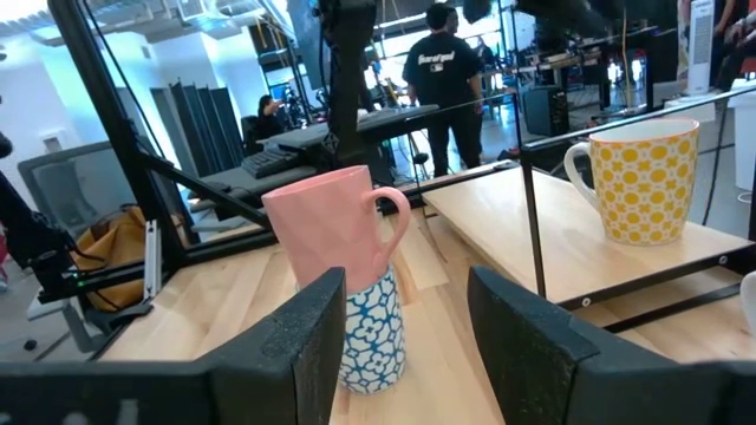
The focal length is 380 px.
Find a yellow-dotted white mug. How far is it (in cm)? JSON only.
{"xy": [644, 181], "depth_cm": 34.0}
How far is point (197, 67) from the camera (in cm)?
442.2
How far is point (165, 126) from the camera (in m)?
4.505
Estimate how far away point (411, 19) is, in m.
3.920
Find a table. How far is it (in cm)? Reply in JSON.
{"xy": [455, 319], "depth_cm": 40.8}
